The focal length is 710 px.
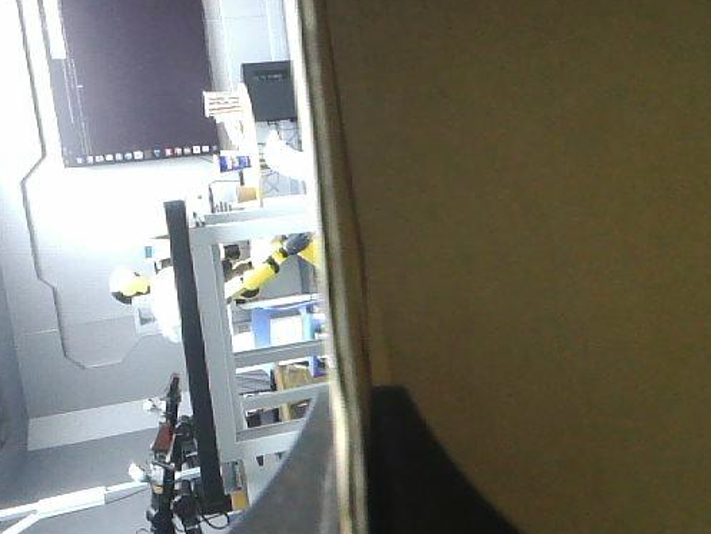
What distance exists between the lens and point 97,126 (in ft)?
13.956

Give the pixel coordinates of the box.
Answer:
(561, 234)

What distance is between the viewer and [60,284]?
445.3cm

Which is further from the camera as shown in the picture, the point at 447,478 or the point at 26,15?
the point at 26,15

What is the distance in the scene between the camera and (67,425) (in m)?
4.690

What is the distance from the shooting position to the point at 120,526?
13.393 ft

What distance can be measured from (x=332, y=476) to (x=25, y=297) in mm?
4847

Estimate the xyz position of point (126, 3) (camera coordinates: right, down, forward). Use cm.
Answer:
(-133.8, -154.4, 414.4)

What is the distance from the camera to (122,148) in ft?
14.132

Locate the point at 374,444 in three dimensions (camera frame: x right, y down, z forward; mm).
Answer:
(3, 25, 99)

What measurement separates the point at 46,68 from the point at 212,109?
0.969 meters

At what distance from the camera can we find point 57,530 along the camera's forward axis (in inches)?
159.04

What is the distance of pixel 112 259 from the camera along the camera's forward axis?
14.658ft

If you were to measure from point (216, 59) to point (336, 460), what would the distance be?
179.16 inches

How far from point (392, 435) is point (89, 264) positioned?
4.665 m

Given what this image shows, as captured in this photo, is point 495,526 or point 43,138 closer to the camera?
point 495,526

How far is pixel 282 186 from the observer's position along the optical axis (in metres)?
4.105

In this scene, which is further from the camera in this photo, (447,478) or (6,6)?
(6,6)
